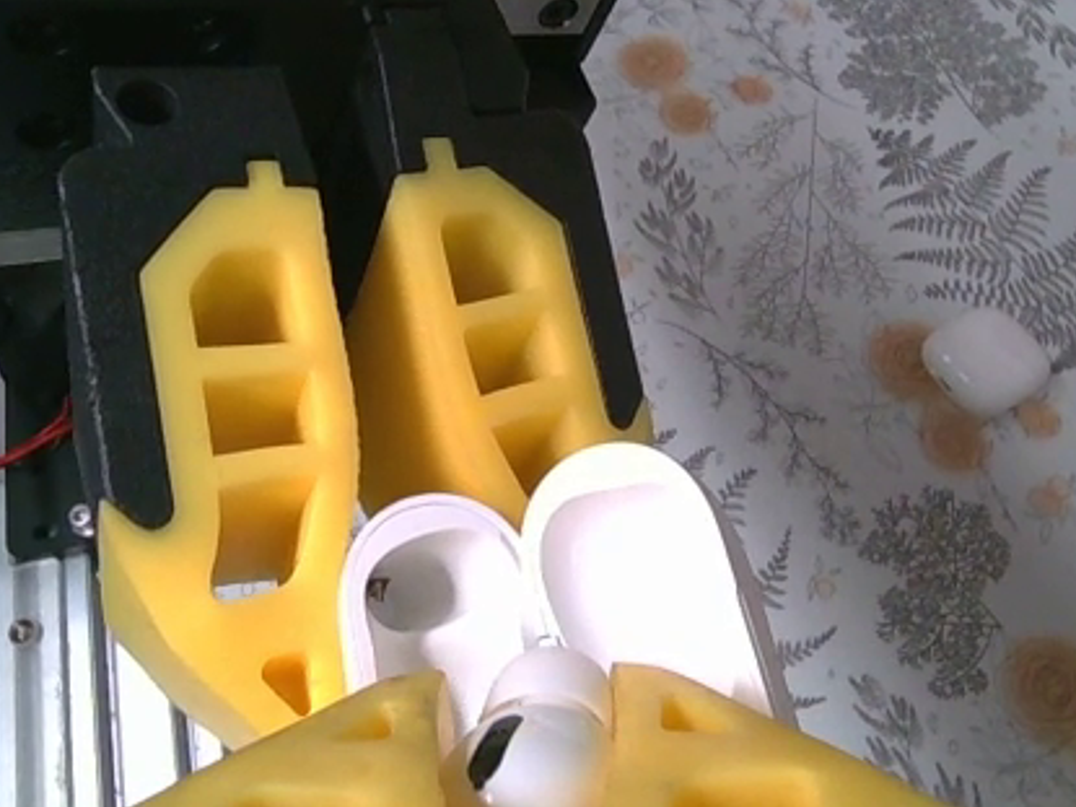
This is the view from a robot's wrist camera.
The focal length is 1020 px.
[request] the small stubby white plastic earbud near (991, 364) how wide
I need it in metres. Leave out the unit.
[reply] 0.04
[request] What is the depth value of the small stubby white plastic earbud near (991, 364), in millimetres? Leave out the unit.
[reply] 430
